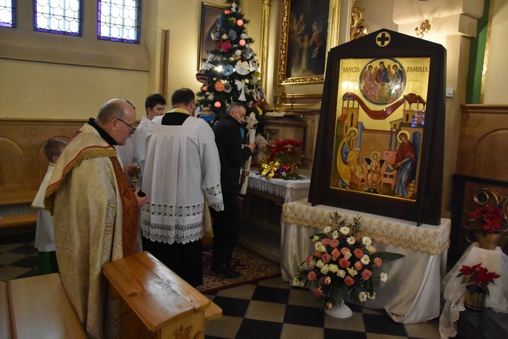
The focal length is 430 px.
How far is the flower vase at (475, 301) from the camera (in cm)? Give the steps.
Opposite edges: (464, 298), (485, 302)
Actual span ~ 17.1 cm
Apparent span = sqrt((485 - 464)**2 + (302 - 298)**2) = 21 px
Distance from the camera = focal length * actual span / apparent span = 430 * 17.1 / 21 = 350.1 cm
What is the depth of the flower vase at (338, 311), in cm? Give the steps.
Opposite edges: (327, 314), (350, 309)
Actual span ~ 20.3 cm
Apparent span = sqrt((350 - 327)**2 + (314 - 309)**2) = 24 px
Distance from the camera = focal length * actual span / apparent span = 430 * 20.3 / 24 = 363.7 cm
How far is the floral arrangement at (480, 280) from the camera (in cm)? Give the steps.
Opposite edges: (458, 270), (489, 291)
Actual span ~ 29.3 cm
Apparent span = sqrt((489 - 458)**2 + (291 - 270)**2) = 37 px
Distance from the camera = focal length * actual span / apparent span = 430 * 29.3 / 37 = 340.5 cm
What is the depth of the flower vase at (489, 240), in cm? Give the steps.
Opposite edges: (476, 240), (500, 240)
Actual span ~ 20.1 cm
Apparent span = 500 - 476 = 24 px
Distance from the camera = focal length * actual span / apparent span = 430 * 20.1 / 24 = 360.1 cm
